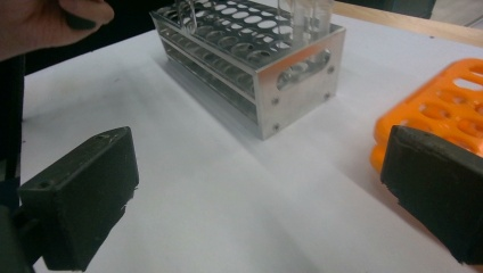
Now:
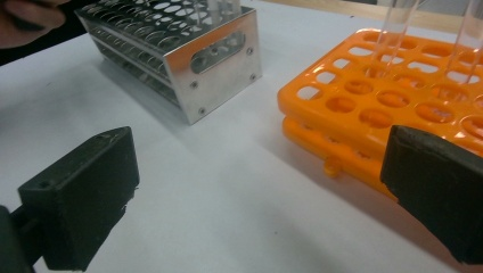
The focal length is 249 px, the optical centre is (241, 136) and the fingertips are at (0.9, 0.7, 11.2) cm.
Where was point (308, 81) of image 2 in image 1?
[411, 112]
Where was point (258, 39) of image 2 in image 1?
[340, 58]
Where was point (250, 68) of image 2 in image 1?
[326, 87]
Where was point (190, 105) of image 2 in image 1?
[268, 121]
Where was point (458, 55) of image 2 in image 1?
out of view
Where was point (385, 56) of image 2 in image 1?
out of view
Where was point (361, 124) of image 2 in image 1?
out of view
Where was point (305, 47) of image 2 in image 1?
[380, 67]
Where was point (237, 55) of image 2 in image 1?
[319, 73]
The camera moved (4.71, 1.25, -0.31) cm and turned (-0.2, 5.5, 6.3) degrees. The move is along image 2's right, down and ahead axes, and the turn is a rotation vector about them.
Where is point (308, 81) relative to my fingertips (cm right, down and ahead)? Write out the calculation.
Same point in image 1: (411, 112)
Lens distortion: small
Without the rotation = (411, 112) rotated by (0.2, -5.5, -6.3) degrees = (375, 96)
Disparity in x = 375 - 308 = 67 px
Pixels from centre = 375 - 241 = 134 px
Depth = (focal length · move right - pixels from centre · move ahead) / disparity = (249 · 4.71 - 134 · (-0.31)) / 67 = (1172.79 - (-41.54)) / 67 = 1214.33 / 67 = 18.1 cm
Right of the camera = (x - centre x) · depth / focal length = (308 - 241) · 18.1 / 249 = 4.9 cm
Down from the camera = (y - centre y) · depth / focal length = (81 - 136) · 18.1 / 249 = -4.0 cm
From the fingertips = (right, down, depth) - fingertips = (4.9, -4.0, 18.1) - (0.9, 0.7, 11.2) = (4.0, -4.7, 6.9) cm
If I closed now, would that point be between the fingertips? no
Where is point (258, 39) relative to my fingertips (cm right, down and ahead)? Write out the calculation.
Same point in image 1: (340, 58)
Lens distortion: small
Without the rotation = (340, 58) rotated by (0.2, -5.5, -6.3) degrees = (305, 51)
Disparity in x = 305 - 258 = 47 px
Pixels from centre = 305 - 241 = 64 px
Depth = (focal length · move right - pixels from centre · move ahead) / disparity = (249 · 4.71 - 64 · (-0.31)) / 47 = (1172.79 - (-19.84)) / 47 = 1192.63 / 47 = 25.4 cm
Right of the camera = (x - centre x) · depth / focal length = (258 - 241) · 25.4 / 249 = 1.7 cm
Down from the camera = (y - centre y) · depth / focal length = (39 - 136) · 25.4 / 249 = -9.9 cm
From the fingertips = (right, down, depth) - fingertips = (1.7, -9.9, 25.4) - (0.9, 0.7, 11.2) = (0.8, -10.6, 14.2) cm
If I closed now, would that point be between the fingertips? no
